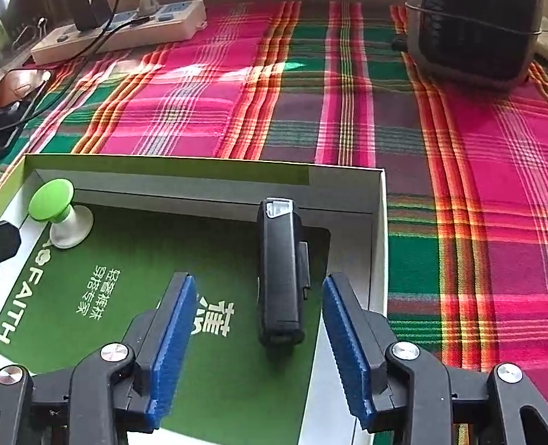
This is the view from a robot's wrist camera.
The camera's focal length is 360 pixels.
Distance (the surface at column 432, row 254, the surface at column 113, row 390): 16.7 centimeters
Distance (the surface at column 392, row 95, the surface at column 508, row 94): 12.1 centimeters
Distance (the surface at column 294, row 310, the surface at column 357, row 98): 19.0 centimeters
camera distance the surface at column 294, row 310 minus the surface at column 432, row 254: -3.9 centimeters
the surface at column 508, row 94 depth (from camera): 26.4 centimeters
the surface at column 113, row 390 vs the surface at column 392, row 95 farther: the surface at column 392, row 95
